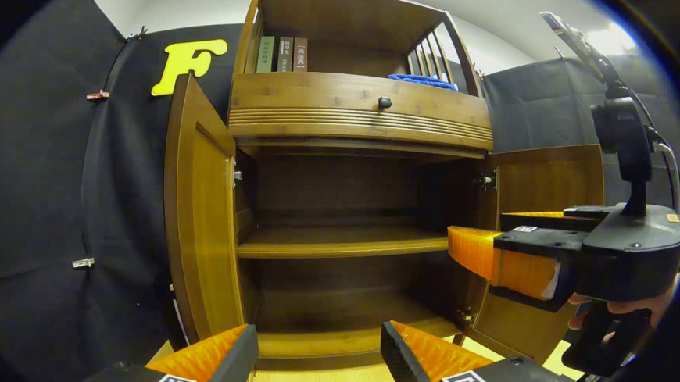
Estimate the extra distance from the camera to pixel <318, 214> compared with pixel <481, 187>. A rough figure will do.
Around 26 cm, I think.
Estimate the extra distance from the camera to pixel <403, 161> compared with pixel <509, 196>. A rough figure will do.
Around 40 cm, I think.
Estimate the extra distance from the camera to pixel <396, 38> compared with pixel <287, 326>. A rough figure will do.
Around 15 cm, I think.
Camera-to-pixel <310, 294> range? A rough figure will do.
78 cm or so.
